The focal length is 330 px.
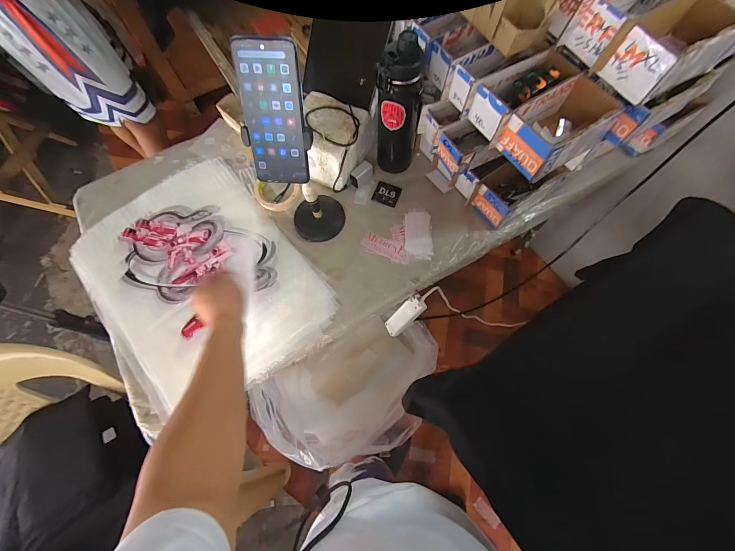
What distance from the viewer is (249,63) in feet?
1.285

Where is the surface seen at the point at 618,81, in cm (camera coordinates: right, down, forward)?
(39.1, -30.1, 51.8)

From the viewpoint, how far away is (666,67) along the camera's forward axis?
1.509 feet

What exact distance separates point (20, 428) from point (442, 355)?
126.6 centimetres

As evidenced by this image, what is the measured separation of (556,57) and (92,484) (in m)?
1.150

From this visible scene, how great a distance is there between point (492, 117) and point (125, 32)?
7.318 feet

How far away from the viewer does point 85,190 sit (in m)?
0.793

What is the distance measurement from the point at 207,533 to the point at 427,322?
1.244 meters

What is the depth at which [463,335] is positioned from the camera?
1.427m

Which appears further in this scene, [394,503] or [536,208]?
[536,208]

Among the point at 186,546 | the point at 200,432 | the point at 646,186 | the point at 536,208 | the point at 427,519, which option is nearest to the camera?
the point at 186,546

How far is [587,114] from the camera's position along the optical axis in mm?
585

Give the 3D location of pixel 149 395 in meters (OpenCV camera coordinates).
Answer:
(-0.397, 0.218, 0.607)

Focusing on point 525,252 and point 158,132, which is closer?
point 158,132

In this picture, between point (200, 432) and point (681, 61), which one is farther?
point (681, 61)

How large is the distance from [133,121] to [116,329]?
942 mm

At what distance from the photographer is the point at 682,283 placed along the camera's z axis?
591mm

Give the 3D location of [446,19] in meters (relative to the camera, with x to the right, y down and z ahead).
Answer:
(0.154, -0.501, 0.652)

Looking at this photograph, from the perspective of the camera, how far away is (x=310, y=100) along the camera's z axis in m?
0.710

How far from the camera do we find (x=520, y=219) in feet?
2.377

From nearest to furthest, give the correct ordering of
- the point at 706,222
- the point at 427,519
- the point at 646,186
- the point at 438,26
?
1. the point at 427,519
2. the point at 706,222
3. the point at 438,26
4. the point at 646,186

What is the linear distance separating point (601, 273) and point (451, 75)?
441mm

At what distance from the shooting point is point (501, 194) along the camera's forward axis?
734 millimetres
